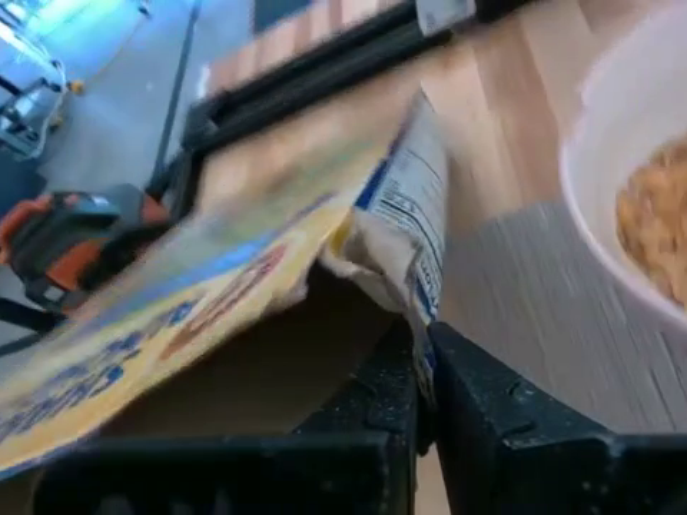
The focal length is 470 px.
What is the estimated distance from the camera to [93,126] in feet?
10.102

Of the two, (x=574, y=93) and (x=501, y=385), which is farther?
(x=574, y=93)

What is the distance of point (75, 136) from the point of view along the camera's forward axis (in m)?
3.160

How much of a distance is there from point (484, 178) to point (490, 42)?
0.465 ft

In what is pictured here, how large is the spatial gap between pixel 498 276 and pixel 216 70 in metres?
0.490

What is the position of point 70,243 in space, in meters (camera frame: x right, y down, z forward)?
(-0.250, -0.012, 0.445)

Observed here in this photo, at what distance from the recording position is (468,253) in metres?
0.305

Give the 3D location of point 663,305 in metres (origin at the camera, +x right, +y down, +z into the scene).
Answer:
(0.110, 0.016, 0.150)

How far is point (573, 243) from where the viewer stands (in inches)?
10.64

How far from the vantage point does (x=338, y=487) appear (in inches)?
1.40

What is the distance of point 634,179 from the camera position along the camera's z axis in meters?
0.230

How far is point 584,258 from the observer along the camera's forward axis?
0.263 meters

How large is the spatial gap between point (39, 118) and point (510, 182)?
156.36 inches

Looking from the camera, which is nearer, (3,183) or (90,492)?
(90,492)

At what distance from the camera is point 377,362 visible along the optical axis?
0.081m

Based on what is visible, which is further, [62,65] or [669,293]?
[62,65]

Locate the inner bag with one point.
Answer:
(411, 306)

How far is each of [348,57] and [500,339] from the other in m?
0.325
